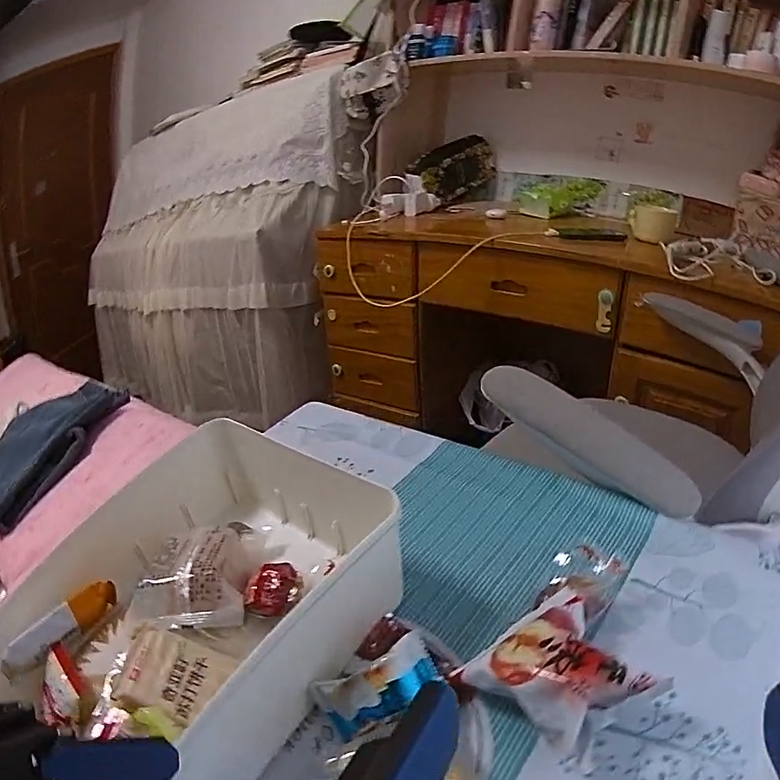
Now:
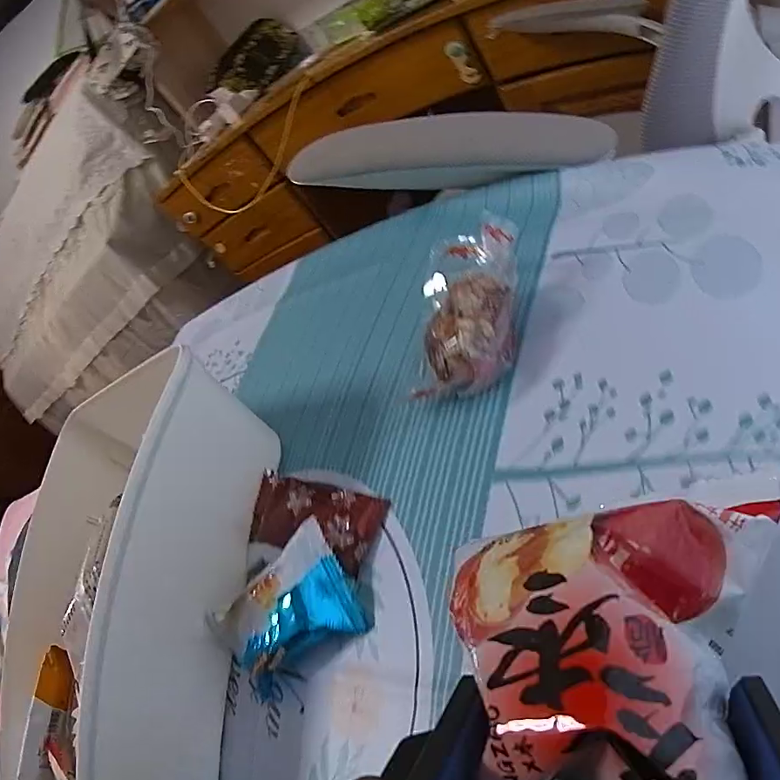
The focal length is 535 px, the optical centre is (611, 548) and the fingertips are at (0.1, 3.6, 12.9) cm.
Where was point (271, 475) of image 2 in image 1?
[389, 617]
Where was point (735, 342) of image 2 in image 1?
[717, 690]
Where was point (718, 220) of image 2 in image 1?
[738, 604]
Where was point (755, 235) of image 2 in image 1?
[755, 624]
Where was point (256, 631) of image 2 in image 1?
[367, 704]
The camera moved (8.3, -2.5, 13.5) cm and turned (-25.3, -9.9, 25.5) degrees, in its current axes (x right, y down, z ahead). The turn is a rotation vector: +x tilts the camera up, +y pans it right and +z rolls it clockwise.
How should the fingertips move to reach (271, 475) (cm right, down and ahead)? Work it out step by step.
Same point in image 1: (389, 617)
Lens distortion: too large to triangulate
Depth: about 22.9 cm
Right of the camera: about -17.2 cm
Down from the camera: about -3.7 cm
Offset = (right, down, depth) - fingertips = (-17.2, -3.7, 22.9) - (0.1, 3.6, 12.9) = (-17.3, -7.3, 10.0) cm
If I closed now, would that point be between the fingertips? no
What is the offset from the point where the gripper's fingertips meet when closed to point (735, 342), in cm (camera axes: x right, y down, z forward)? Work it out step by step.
Same point in image 1: (717, 690)
Lens distortion: large, but it has little effect on this depth
With the camera's turn undone = (717, 690) rotated by (25.3, 9.9, -25.5) degrees = (817, 373)
Disparity in x = 817 - 735 = 82 px
Pixels from centre = 817 - 611 = 206 px
Depth = (focal length * move right - pixels from centre * move ahead) / disparity = (535 * 8.3 - 206 * 13.5) / 82 = (4440.5 - 2781) / 82 = 1659.5 / 82 = 20.2 cm
Right of the camera: about 5.1 cm
Down from the camera: about -8.4 cm
Offset = (right, down, depth) - fingertips = (5.1, -8.4, 20.2) - (0.1, 3.6, 12.9) = (5.0, -12.0, 7.3) cm
If I closed now, would that point be between the fingertips? no
